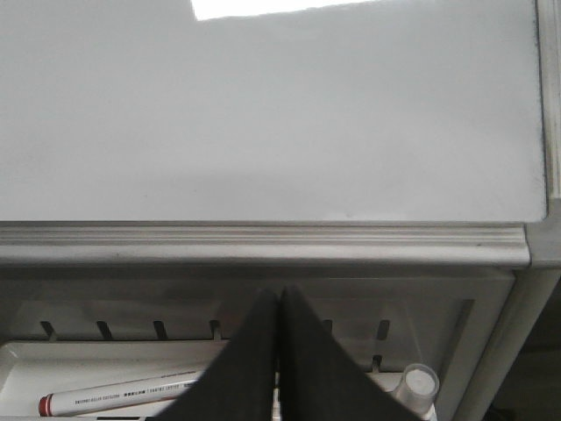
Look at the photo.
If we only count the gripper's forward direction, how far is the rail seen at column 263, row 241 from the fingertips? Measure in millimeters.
78 mm
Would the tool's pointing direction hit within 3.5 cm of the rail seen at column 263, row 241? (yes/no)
Yes
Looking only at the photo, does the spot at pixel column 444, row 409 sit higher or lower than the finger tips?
Lower
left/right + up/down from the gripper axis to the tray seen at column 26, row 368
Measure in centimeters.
18.6 cm left; 15.4 cm down
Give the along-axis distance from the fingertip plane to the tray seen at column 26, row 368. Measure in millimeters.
157 mm
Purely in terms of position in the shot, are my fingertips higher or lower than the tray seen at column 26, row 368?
Higher
